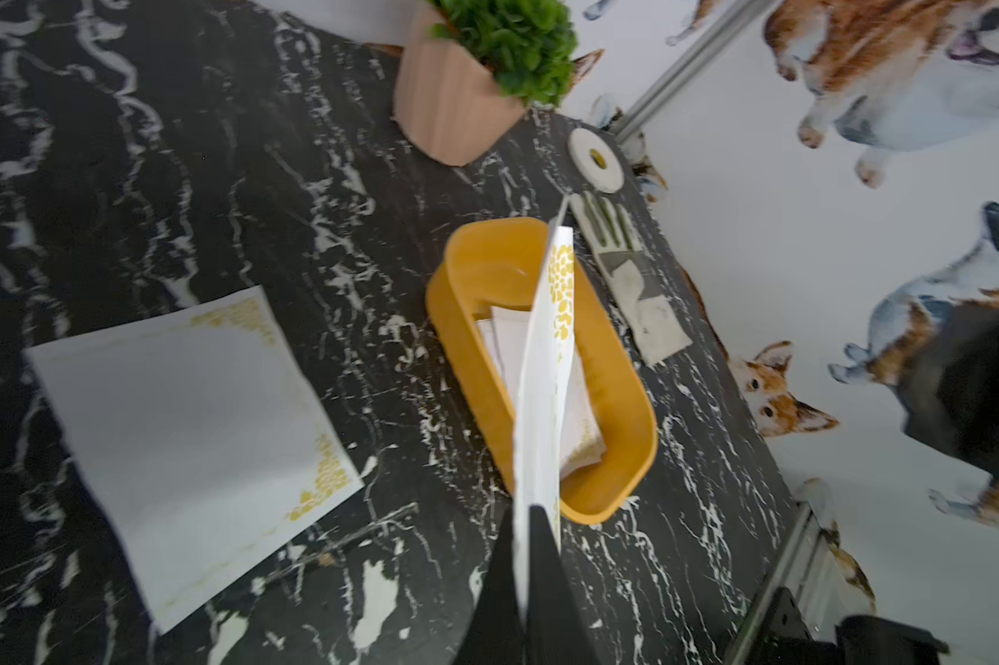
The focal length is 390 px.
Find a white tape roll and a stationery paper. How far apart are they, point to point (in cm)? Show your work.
White tape roll: at (595, 160), depth ≈ 67.8 cm
Stationery paper: at (201, 439), depth ≈ 21.3 cm
Gap in the image plane ≈ 42.5 cm
Depth gap = 67.8 − 21.3 = 46.5 cm
Distance = √(gap in the image plane² + depth gap²) = √(42.5² + 46.5²) = 63.0 cm
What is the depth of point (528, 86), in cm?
32.9
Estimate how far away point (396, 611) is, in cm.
24.0
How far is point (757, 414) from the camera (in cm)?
68.8
